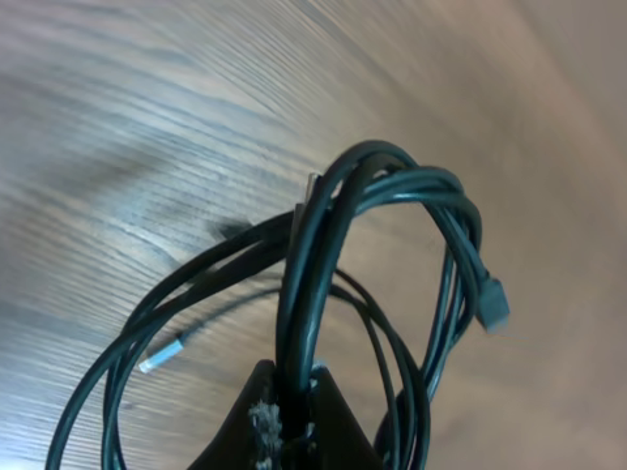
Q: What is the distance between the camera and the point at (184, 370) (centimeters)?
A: approx. 31.0 centimeters
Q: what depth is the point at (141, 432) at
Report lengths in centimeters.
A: approx. 29.9 centimeters
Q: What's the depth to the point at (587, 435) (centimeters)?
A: approx. 64.6 centimeters
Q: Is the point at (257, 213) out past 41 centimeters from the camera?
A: no
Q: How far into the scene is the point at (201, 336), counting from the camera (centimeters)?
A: approx. 31.4 centimeters
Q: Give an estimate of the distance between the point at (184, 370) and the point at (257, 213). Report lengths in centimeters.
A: approx. 12.9 centimeters
